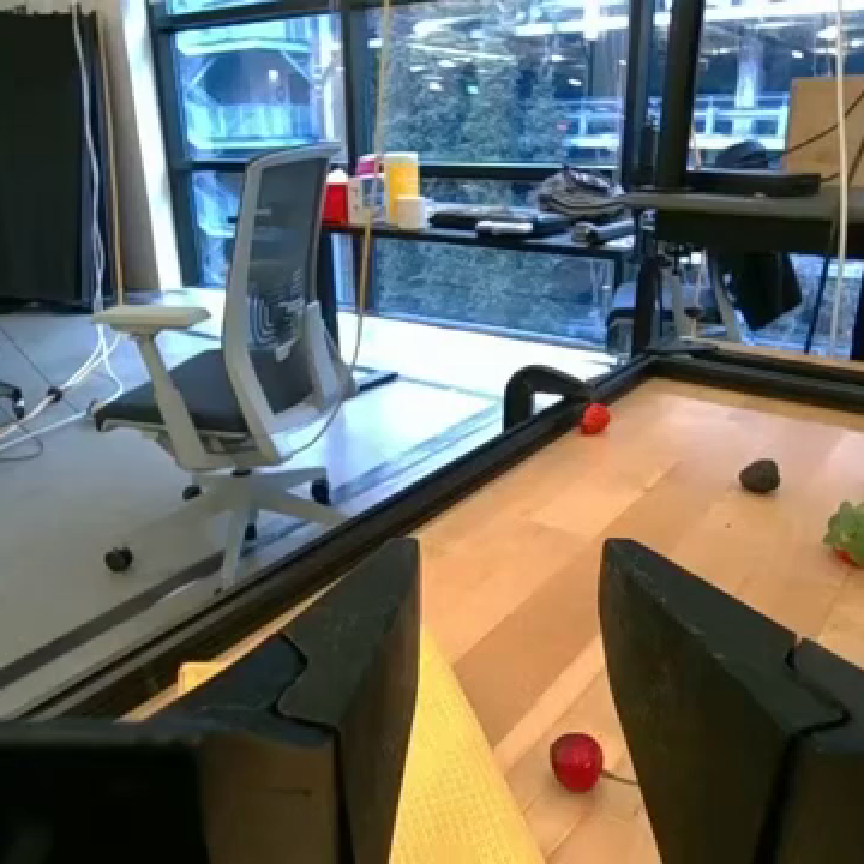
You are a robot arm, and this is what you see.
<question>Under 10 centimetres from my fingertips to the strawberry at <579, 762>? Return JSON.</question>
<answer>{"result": false}</answer>
